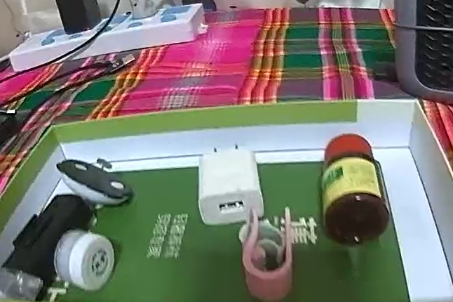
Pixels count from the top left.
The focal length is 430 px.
The way the brown bottle must go, vertically in the frame, to land at the box at (418, 285) is down.
To reach the horizontal middle of the picture, the brown bottle must slide left.
